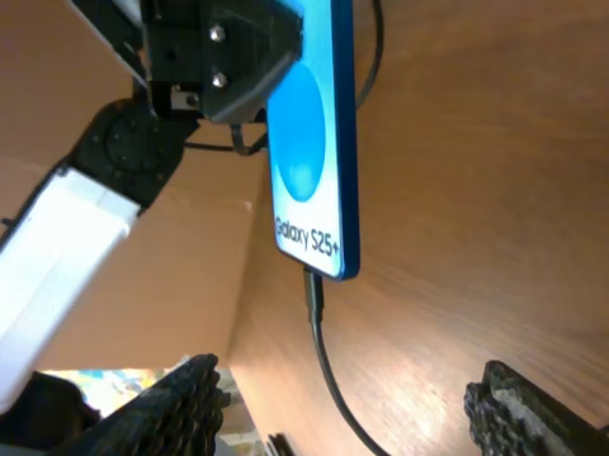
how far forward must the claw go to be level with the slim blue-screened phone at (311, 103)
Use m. ~0.087 m
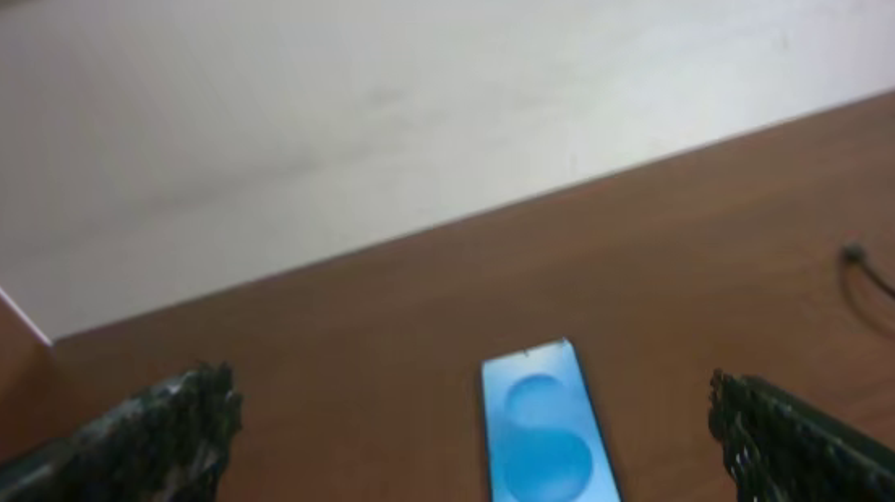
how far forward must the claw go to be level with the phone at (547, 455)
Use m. ~0.159 m
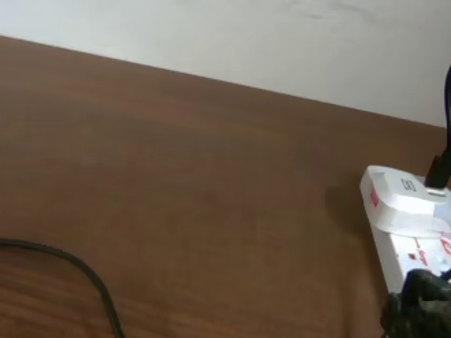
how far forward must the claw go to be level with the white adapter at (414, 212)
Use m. ~0.210 m
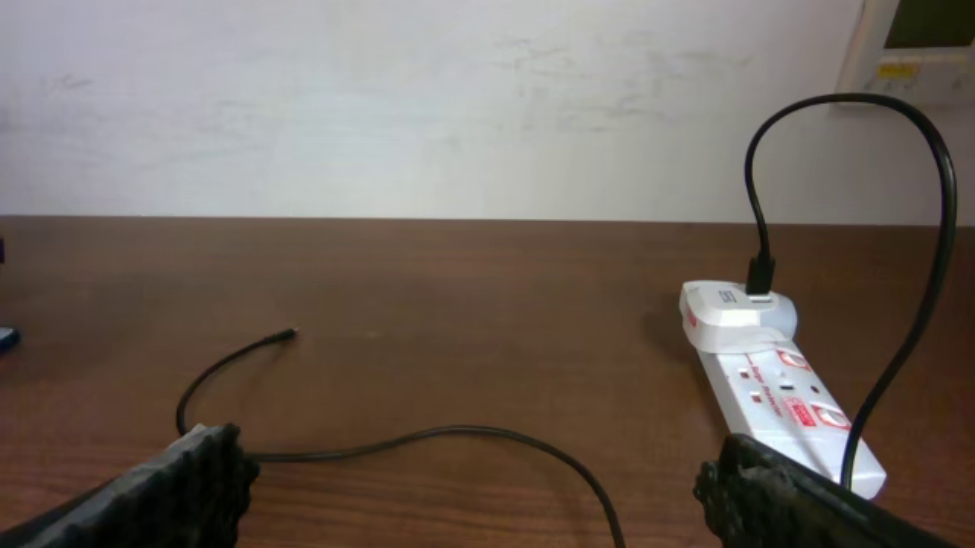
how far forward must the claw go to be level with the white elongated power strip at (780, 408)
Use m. ~0.168 m
